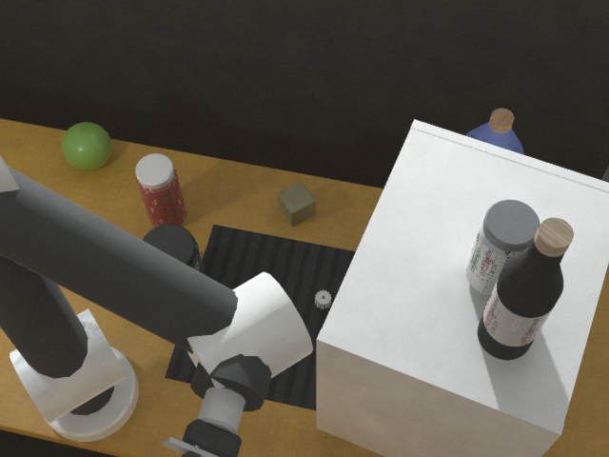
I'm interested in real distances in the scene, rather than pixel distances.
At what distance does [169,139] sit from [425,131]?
1013 millimetres

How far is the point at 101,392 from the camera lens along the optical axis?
45.36 inches

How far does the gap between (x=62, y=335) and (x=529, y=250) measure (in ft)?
1.916

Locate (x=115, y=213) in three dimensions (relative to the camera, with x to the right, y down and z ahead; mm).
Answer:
(-316, -25, 1414)

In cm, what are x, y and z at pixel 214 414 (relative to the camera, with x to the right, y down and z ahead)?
(-9.4, 19.5, 88.5)

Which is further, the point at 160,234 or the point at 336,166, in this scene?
the point at 336,166

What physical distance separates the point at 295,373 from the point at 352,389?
0.845 feet

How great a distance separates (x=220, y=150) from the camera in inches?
77.06

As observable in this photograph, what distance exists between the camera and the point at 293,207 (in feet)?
4.473

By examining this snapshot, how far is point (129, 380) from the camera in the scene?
123.4 cm

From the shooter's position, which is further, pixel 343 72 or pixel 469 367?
pixel 343 72

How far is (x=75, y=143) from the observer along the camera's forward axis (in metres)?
1.398

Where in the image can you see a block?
(297,204)

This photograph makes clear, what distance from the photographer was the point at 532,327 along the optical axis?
33.05 inches

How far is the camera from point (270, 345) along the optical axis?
917mm

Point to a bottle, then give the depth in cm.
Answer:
[525,292], 78.9 cm

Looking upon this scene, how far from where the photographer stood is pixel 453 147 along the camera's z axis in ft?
3.467

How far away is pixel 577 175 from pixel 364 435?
449 mm

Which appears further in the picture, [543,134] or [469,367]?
[543,134]
